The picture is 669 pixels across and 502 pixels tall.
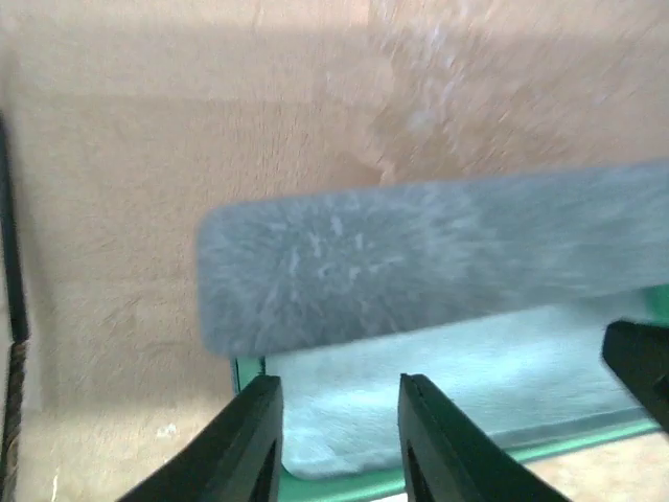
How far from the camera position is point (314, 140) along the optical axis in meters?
0.129

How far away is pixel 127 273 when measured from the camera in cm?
11.7

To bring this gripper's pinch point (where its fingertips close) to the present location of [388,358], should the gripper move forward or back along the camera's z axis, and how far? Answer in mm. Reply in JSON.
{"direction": "forward", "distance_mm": 36}

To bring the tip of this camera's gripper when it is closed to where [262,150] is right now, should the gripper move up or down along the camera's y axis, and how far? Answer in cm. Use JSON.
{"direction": "up", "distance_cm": 6.5}

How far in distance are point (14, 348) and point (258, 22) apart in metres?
0.115

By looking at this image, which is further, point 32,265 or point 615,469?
point 615,469

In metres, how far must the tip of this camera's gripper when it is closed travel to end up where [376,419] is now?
0.041

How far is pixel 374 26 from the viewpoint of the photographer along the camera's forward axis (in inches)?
5.30

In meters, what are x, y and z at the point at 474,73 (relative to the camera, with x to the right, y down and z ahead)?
(0.048, -0.062, 0.142)

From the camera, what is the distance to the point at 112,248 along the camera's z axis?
0.383ft

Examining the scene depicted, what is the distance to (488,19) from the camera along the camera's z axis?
0.471 ft

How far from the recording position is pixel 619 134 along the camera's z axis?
0.154 meters

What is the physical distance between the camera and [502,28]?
14.5 centimetres

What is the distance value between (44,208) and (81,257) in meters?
0.017

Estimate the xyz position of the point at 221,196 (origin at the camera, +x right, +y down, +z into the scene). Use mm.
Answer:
(-35, -17, 123)

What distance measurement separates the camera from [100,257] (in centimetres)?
11.6

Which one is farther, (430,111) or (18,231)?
(430,111)

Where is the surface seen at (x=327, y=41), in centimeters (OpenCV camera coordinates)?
(-0.3, -6.8, 13.1)

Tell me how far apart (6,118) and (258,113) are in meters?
0.069

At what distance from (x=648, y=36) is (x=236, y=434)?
0.660 ft

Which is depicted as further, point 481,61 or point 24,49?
point 481,61

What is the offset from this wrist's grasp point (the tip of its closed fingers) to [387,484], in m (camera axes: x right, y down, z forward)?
(0.014, 0.034, 0.023)

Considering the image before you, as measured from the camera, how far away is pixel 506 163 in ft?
0.471

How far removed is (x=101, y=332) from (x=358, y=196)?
0.282ft
